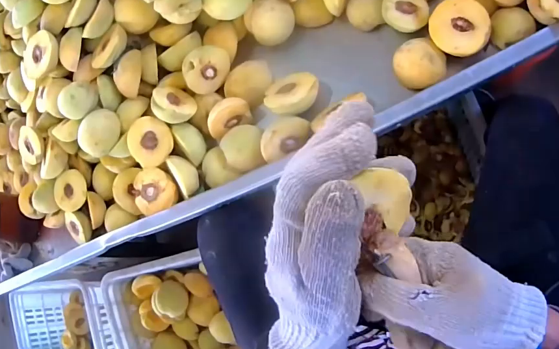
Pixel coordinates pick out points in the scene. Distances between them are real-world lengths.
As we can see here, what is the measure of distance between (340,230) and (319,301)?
0.149 ft

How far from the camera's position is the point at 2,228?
0.683 meters

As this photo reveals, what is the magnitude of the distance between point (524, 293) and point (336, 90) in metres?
0.370

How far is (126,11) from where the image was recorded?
51.5 centimetres

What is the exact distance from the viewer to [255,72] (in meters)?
0.548

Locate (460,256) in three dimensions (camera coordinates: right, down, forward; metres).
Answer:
(0.109, 0.053, 0.226)

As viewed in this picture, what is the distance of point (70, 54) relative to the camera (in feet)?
1.699

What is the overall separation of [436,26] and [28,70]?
0.594 meters

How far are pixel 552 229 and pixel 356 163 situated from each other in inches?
12.47

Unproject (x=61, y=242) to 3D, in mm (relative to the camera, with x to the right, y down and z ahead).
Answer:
(-409, 140, 672)

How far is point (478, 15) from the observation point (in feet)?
1.365

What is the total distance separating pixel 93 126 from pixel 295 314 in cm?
42.4

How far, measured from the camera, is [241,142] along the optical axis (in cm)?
50.5

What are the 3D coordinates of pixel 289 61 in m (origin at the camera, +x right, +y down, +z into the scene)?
(0.015, -0.161, 0.555)

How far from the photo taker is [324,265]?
205 mm

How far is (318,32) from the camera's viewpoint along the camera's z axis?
546 mm

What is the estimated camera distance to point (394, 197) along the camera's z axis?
0.774ft
